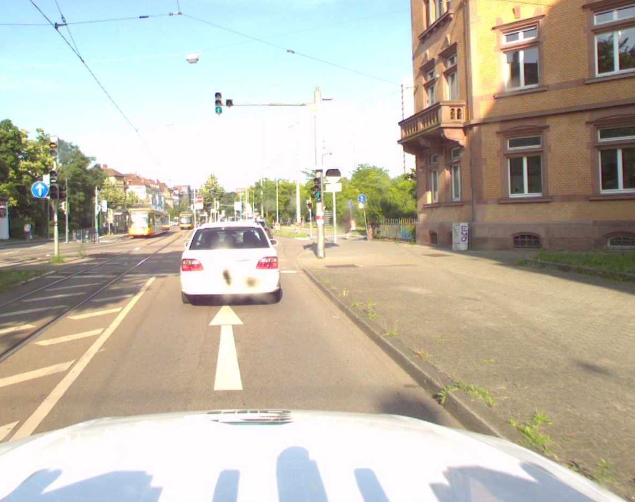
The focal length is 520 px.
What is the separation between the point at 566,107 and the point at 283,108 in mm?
11003

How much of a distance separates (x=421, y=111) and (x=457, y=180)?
3160mm

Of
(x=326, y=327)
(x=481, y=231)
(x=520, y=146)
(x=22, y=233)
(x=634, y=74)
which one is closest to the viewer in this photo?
(x=326, y=327)

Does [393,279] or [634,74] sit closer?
[393,279]

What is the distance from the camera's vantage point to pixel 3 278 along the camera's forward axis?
12975 millimetres

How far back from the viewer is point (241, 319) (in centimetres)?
811

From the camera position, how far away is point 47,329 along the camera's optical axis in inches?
281

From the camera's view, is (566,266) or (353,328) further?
(566,266)

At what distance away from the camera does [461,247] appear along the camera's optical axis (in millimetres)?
20445

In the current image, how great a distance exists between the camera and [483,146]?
19749 millimetres

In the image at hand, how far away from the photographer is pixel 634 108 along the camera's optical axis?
57.1 feet

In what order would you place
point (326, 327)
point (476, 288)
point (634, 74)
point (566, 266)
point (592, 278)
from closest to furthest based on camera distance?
point (326, 327)
point (476, 288)
point (592, 278)
point (566, 266)
point (634, 74)

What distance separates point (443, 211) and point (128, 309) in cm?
1650

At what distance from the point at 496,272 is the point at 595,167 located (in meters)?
7.83

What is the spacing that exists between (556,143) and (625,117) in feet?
6.35

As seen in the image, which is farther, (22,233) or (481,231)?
(22,233)

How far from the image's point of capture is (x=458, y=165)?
71.7 feet

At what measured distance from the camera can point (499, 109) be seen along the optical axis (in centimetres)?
1941

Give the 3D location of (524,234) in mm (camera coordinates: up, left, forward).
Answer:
(634, -6858, 19290)

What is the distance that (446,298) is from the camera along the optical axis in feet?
29.7

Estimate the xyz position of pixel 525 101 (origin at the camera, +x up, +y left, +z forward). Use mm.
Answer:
(5109, -6918, 18952)

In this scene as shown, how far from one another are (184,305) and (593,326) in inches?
237

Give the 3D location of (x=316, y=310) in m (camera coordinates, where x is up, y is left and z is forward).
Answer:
(-0.95, 0.09, 8.79)
